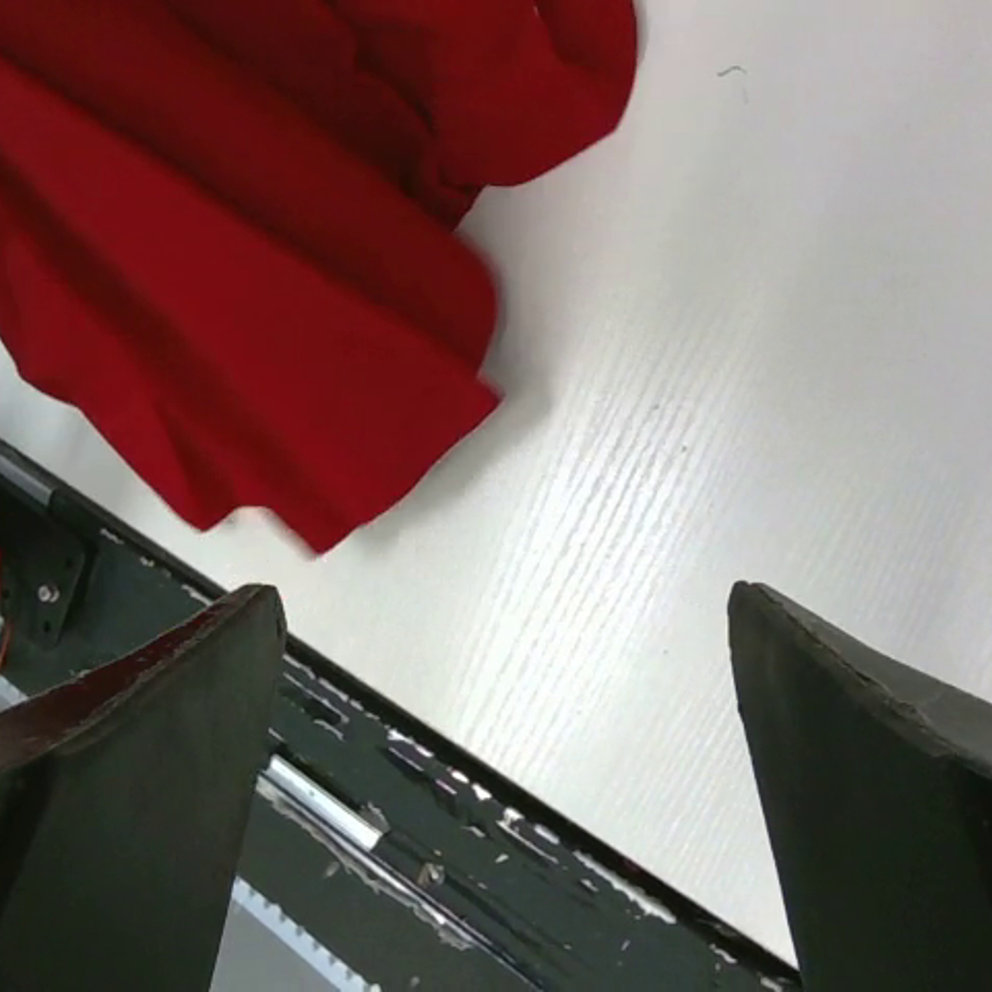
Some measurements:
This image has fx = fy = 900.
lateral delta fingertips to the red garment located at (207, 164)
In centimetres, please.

12.3 left

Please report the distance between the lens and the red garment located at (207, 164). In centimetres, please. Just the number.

36.8

